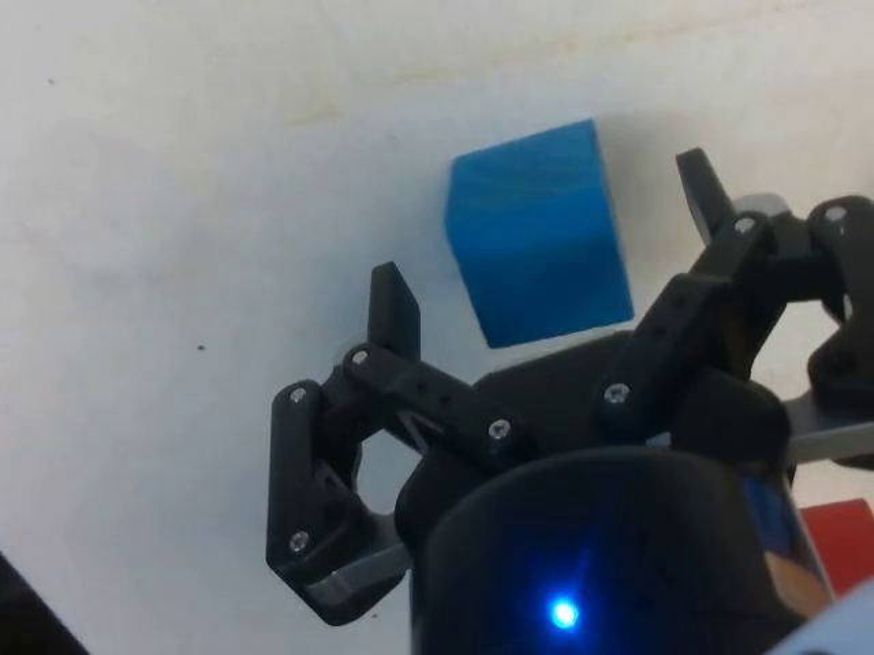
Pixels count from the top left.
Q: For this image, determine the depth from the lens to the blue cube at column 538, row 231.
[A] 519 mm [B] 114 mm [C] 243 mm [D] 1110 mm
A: [C] 243 mm
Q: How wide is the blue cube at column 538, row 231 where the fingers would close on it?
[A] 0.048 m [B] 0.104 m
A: [A] 0.048 m
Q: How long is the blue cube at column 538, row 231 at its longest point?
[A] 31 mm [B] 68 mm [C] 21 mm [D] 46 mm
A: [B] 68 mm
